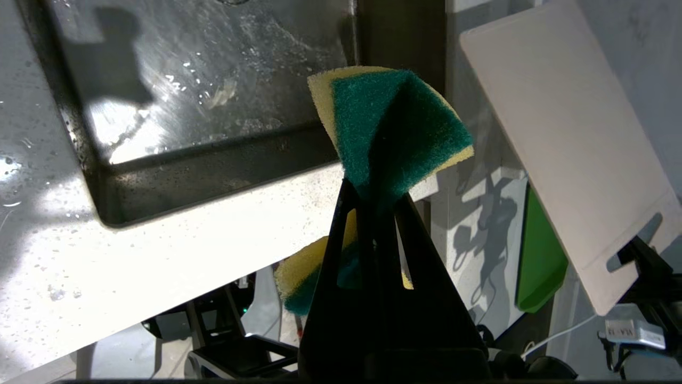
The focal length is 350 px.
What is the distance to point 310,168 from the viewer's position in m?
0.431

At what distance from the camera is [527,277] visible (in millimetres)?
883

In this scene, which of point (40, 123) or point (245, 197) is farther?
point (245, 197)

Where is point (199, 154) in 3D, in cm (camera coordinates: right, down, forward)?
(-21.7, -6.7, 52.7)

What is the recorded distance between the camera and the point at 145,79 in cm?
48.1

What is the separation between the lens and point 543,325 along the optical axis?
1013mm

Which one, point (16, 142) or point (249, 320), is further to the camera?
point (249, 320)

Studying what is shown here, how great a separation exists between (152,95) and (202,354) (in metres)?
0.580

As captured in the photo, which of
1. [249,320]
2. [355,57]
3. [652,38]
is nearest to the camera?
[652,38]

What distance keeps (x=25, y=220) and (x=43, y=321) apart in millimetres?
90

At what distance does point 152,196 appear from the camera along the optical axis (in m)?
0.384

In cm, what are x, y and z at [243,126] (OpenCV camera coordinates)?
(-16.1, -11.8, 56.8)

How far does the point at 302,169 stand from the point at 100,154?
10.92 inches

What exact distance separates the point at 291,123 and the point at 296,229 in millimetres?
259

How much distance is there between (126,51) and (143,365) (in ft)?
2.841

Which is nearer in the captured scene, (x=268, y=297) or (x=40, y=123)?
(x=40, y=123)

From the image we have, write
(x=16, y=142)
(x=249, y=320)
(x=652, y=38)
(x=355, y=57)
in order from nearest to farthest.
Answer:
(x=16, y=142)
(x=652, y=38)
(x=355, y=57)
(x=249, y=320)

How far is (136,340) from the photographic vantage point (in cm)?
94.0

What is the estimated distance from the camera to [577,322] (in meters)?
1.063

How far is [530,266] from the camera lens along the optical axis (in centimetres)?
87.8

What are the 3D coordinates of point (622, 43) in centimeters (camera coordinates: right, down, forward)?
(41.5, -22.8, 50.7)

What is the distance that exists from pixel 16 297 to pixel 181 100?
1.058 ft

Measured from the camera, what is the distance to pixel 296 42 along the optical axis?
23.73 inches
